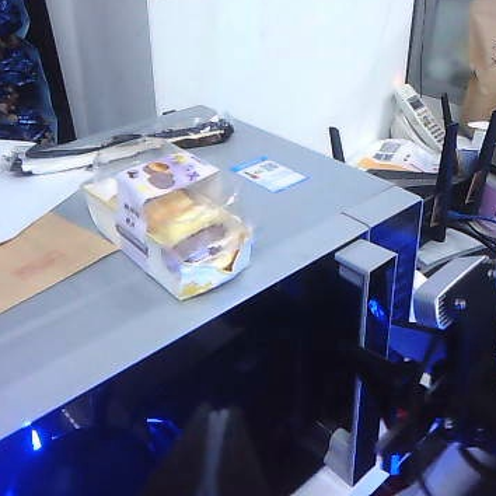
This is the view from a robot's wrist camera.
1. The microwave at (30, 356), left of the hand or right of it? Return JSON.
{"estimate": "left"}
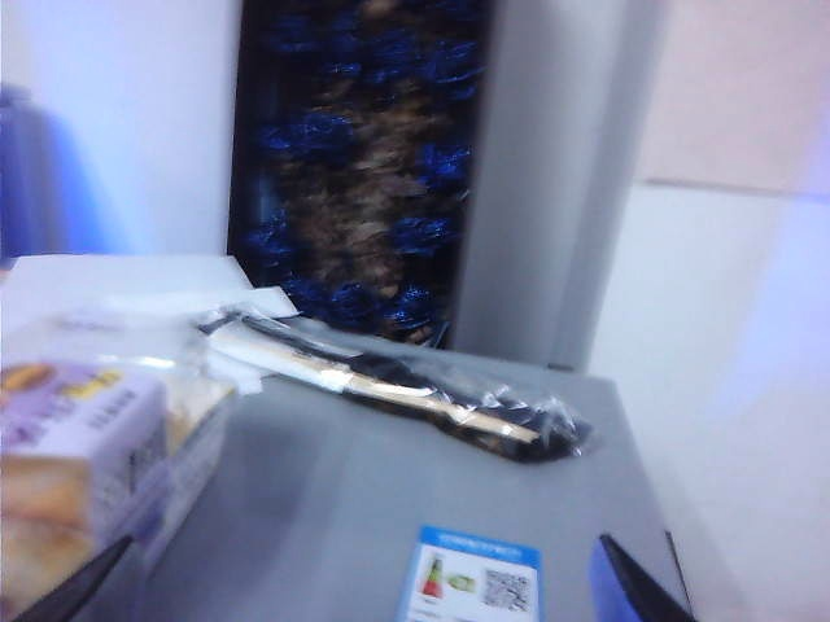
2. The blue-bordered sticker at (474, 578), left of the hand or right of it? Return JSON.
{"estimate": "right"}
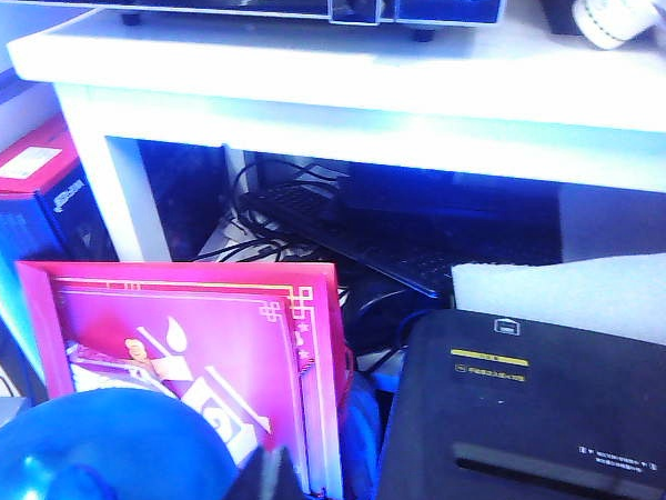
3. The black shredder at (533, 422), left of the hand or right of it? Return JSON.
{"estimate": "right"}
